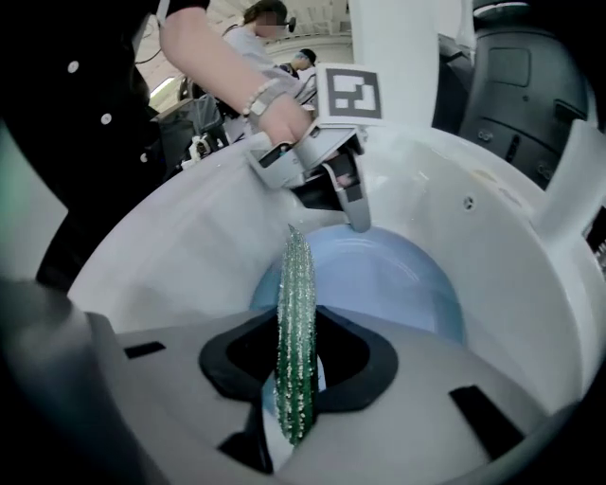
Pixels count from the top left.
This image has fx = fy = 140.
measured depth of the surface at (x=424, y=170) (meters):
0.214
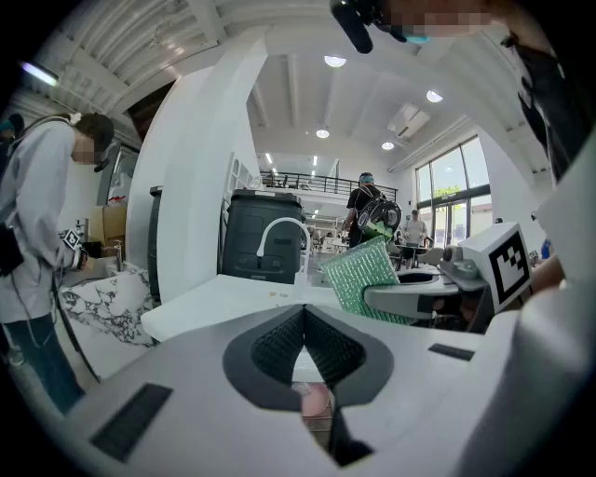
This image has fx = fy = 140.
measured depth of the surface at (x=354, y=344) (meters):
0.056
